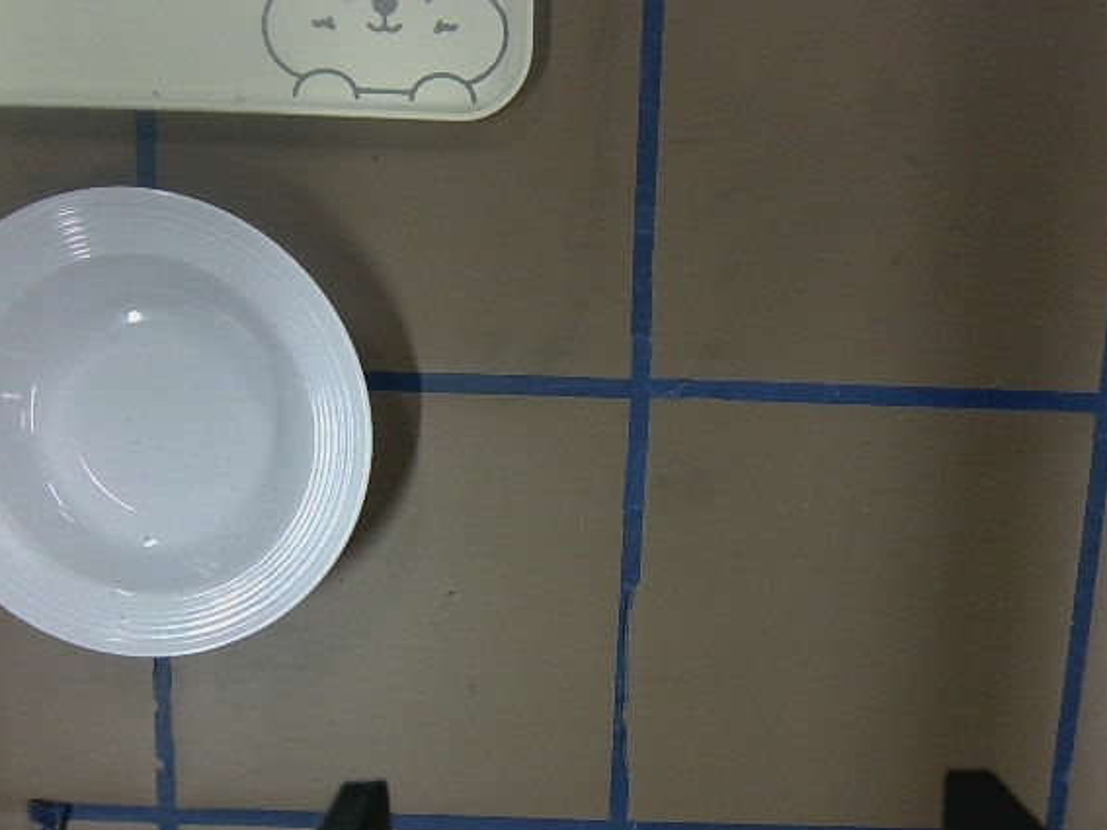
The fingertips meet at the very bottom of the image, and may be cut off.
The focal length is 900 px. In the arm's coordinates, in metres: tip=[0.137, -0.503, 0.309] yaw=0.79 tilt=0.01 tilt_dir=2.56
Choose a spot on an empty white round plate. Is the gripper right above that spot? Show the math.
Empty white round plate: at (151, 418)
Going straight down, the gripper lands at: (621, 533)
Gap right in the picture ~ -0.234 m
Gap up in the picture ~ 0.064 m
Picture right, in the arm's axes = (cos(yaw), sin(yaw)) = (cos(0.79), sin(0.79)) = (0.704, 0.710)
Picture up, in the arm's axes = (-sin(yaw), cos(yaw)) = (-0.710, 0.704)
Move = gap right * picture right + gap up * picture up = -0.234 * (0.704, 0.710) + 0.064 * (-0.710, 0.704) = (-0.210, -0.121) m
New position = tip + move = (0.137, -0.503) + (-0.210, -0.121) = (-0.073, -0.624) m
Length of the move = sqrt((-0.210)**2 + (-0.121)**2) = 0.242 m
Lined up (within 0.02 m)? 0.242 >= 0.02, so no
